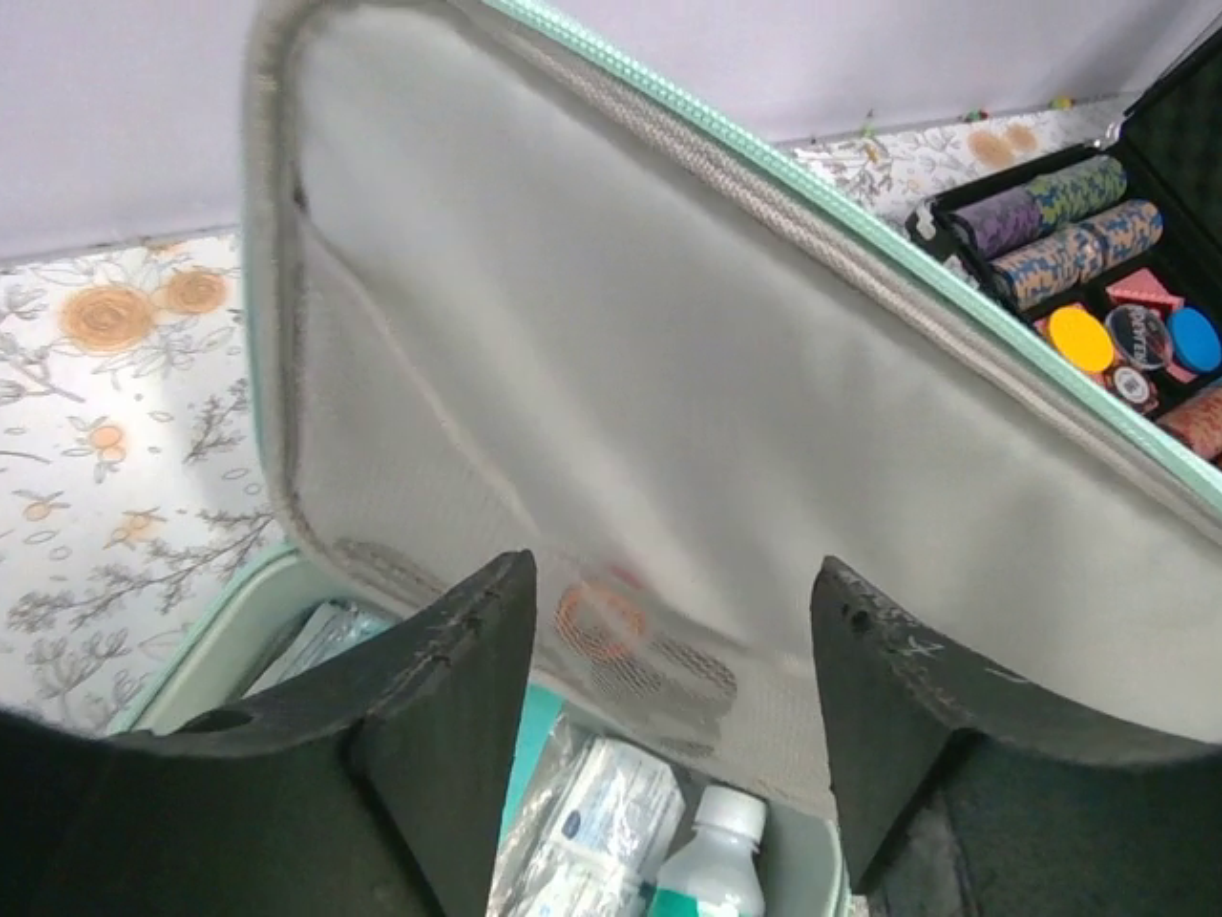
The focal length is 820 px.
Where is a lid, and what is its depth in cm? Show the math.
Position in the image: (728, 810)
Edges: (701, 802), (765, 823)
Span in the image = √((765 - 701)² + (823 - 802)²) = 67 px
True span ≈ 2.8 cm
Depth = focal length × true span / span in the image = 820 × 2.8 / 67 = 34.3 cm
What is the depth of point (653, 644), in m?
0.26
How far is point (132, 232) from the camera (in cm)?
42.9
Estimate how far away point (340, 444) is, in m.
0.25
